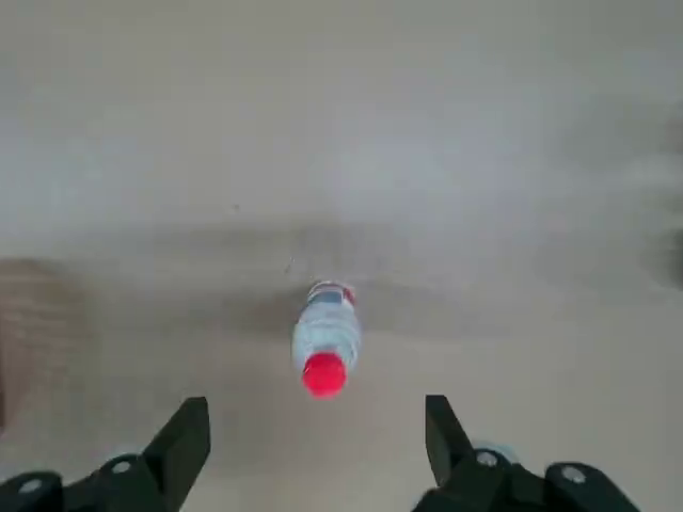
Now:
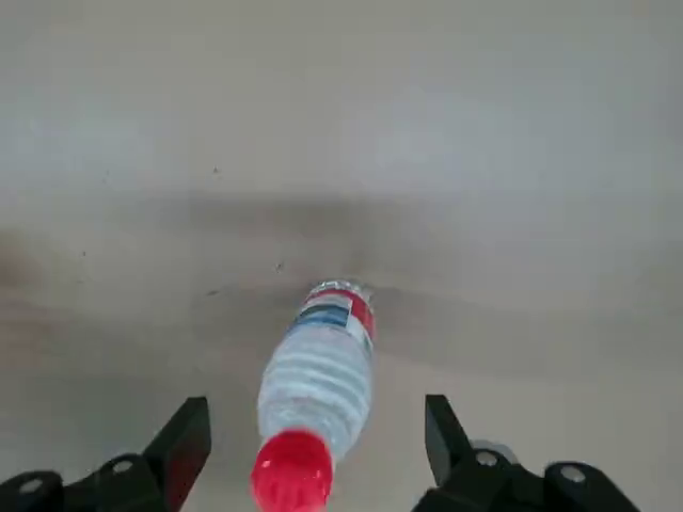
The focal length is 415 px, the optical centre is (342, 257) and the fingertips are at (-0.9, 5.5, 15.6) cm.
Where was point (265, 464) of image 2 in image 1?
[307, 369]
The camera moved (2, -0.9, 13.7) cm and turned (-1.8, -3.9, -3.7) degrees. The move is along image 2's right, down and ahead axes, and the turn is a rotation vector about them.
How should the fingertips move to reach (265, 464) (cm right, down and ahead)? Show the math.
Same point in image 1: (307, 369)
Lens distortion: small
With the camera's turn undone = (307, 369) rotated by (1.8, 3.9, 3.7) degrees = (329, 353)
Disparity in y = 353 - 464 = -111 px
Pixels from centre = 353 - 257 = 96 px
Depth = (focal length × move down - pixels from centre × move ahead) / disparity = (415 × (-0.9) - 96 × 13.7) / (-111) = (-373.5 - 1315.2) / (-111) = -1688.7 / (-111) = 15.2 cm
Right of the camera = (x - centre x) × depth / focal length = (265 - 342) × 15.2 / 415 = -2.8 cm
Down from the camera = (y - centre y) × depth / focal length = (464 - 257) × 15.2 / 415 = 7.6 cm
Offset = (right, down, depth) - fingertips = (-2.8, 7.6, 15.2) - (-0.9, 5.5, 15.6) = (-1.9, 2.1, -0.4) cm
Between the fingers? no
